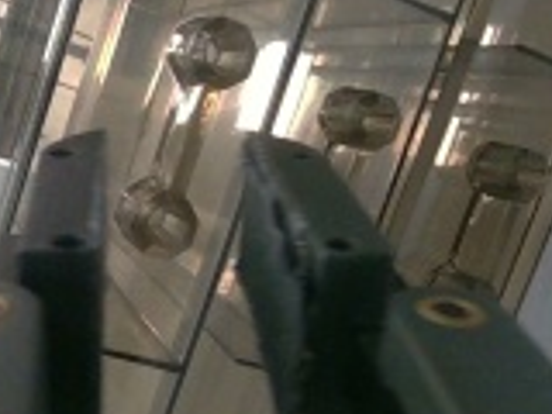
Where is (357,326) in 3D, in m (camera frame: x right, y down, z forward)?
(0.008, 0.012, 0.081)

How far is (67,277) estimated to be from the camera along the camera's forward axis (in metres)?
0.08

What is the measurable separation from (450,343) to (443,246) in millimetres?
80

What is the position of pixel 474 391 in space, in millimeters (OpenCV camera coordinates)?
(16, 16, 67)

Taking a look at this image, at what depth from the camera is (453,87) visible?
0.14 metres

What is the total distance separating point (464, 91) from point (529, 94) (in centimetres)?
1.8

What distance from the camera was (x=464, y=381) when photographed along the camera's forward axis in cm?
6.9

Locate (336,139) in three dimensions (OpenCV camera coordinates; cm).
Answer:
(0.9, -1.1, 12.5)

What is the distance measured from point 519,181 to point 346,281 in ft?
0.27

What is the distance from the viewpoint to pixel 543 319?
16.1 centimetres

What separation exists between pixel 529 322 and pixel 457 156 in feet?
0.13

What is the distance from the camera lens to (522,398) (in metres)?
0.07

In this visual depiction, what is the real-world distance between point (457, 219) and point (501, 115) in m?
0.02

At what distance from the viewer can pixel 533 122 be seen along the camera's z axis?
155 millimetres

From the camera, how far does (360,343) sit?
3.20 inches

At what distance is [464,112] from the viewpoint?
0.481ft

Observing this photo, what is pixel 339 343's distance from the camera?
0.08m
